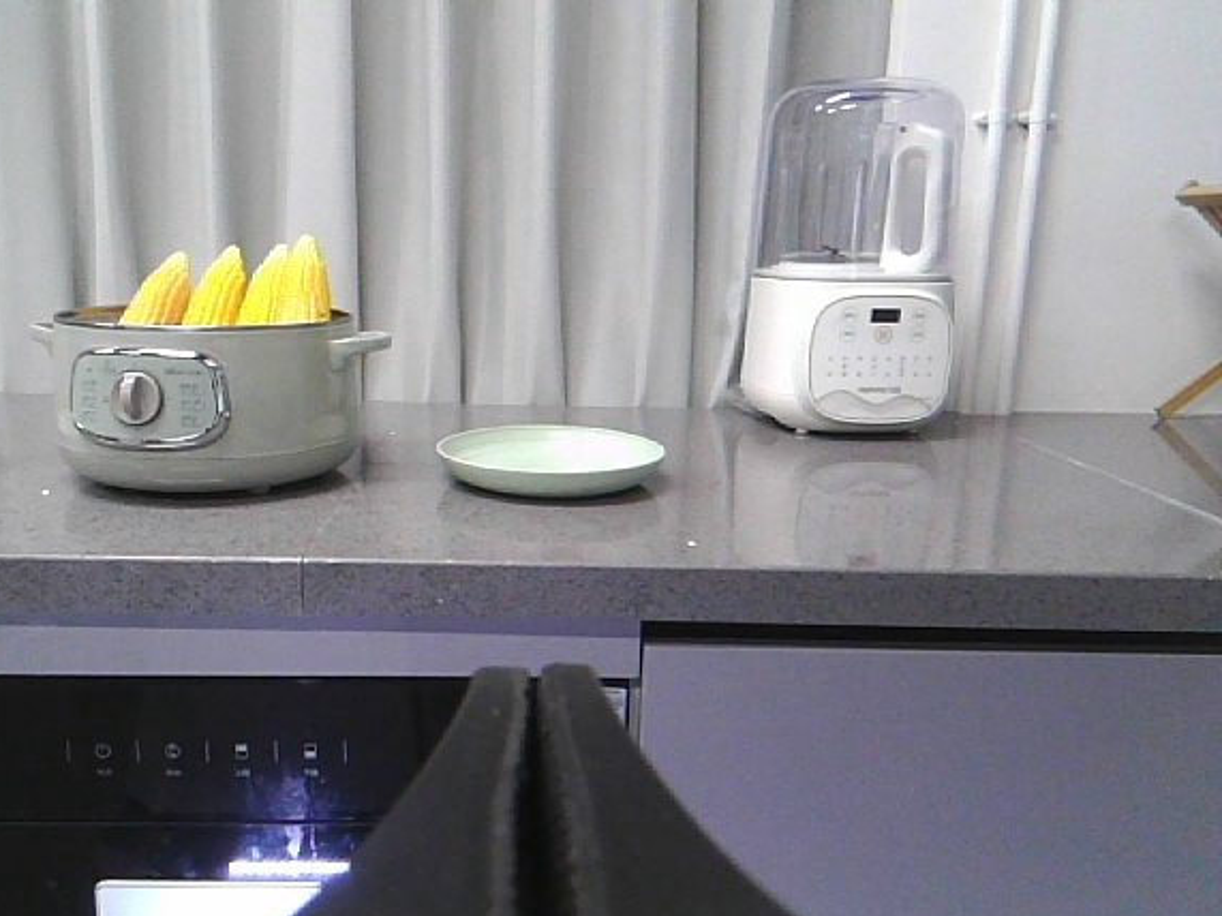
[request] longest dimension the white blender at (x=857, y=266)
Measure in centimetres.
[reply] 35.8 cm
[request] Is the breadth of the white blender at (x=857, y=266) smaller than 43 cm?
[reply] yep
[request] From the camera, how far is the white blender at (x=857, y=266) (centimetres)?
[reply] 112.8 cm
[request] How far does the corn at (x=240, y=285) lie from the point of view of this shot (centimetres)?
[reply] 97.0 cm
